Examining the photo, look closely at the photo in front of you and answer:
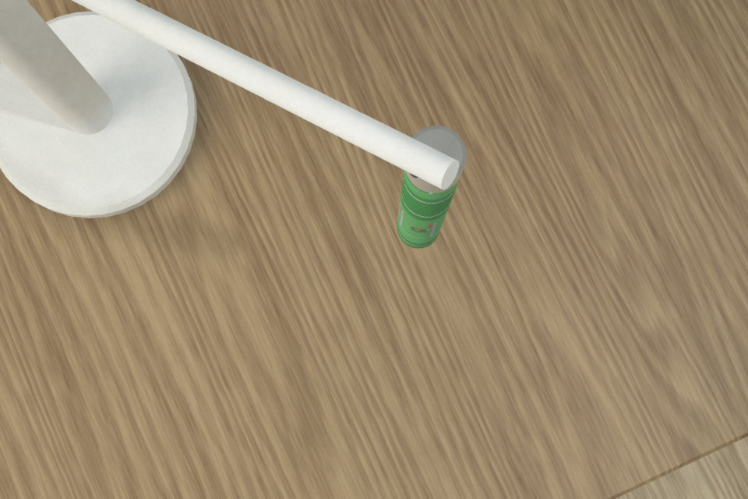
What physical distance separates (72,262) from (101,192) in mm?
40

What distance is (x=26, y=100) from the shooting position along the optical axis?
60.1cm

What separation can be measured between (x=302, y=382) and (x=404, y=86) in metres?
0.158

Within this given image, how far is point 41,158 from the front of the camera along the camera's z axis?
1.959 ft

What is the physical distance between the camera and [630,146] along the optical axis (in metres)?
0.612

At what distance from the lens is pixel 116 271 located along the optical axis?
60.4 cm

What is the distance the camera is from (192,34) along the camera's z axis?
29.2cm

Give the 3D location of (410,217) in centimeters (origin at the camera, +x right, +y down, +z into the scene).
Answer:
(1.0, -0.9, 34.1)

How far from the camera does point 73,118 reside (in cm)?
56.6

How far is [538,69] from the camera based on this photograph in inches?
24.31

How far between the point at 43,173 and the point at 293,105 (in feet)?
1.143

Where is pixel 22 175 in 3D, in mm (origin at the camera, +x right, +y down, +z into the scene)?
(-174, -36, 596)

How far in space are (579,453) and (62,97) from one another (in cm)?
29.7

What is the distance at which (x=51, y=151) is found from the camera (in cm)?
59.8
